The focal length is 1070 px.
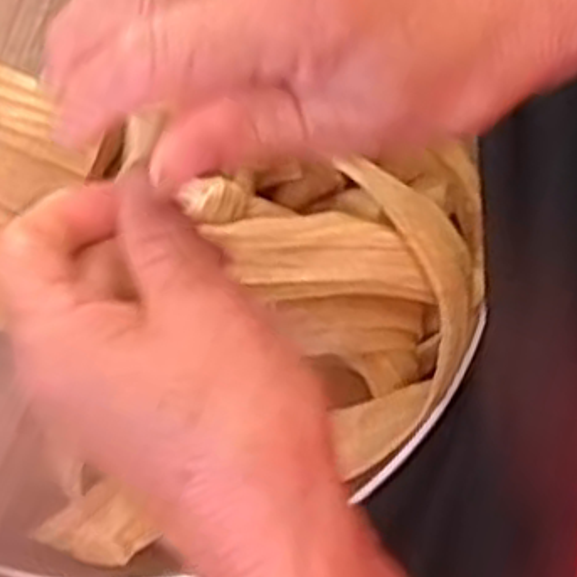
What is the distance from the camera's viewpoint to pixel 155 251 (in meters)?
0.29

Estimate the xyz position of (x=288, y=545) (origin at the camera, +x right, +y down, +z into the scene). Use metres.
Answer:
(0.000, 0.061, 0.264)

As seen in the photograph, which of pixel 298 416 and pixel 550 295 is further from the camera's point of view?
pixel 550 295

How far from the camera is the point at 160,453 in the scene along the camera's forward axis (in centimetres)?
26.9

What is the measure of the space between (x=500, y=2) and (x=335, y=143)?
55 mm

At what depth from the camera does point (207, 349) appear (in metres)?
0.27

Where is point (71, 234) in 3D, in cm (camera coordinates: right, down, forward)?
(-6.3, -1.6, 30.7)

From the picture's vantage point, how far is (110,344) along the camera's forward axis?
10.79 inches

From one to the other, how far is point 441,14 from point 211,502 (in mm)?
133

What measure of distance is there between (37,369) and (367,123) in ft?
0.35

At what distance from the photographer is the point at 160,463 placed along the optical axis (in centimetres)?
27.0

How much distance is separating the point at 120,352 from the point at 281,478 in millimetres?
51

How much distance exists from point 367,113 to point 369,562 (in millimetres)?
115

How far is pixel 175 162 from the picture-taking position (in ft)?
0.88

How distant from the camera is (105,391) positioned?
271mm

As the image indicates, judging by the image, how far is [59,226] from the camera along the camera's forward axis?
12.01 inches

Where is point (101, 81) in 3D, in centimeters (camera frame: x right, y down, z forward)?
(-4.7, -5.3, 26.7)

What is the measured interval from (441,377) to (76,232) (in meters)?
0.15

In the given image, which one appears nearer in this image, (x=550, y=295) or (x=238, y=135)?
(x=238, y=135)

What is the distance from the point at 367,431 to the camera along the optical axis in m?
0.42
